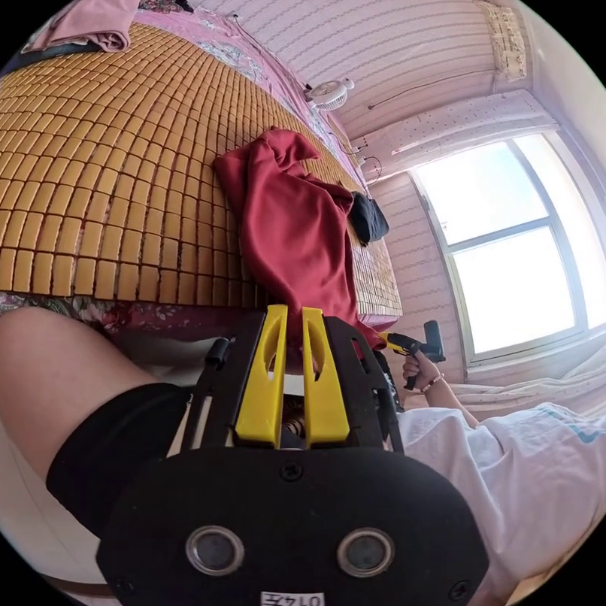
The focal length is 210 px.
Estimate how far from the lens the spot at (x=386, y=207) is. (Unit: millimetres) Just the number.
1991
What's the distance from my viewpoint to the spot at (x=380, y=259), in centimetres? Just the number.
108.6
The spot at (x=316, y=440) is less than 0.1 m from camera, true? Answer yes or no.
Yes
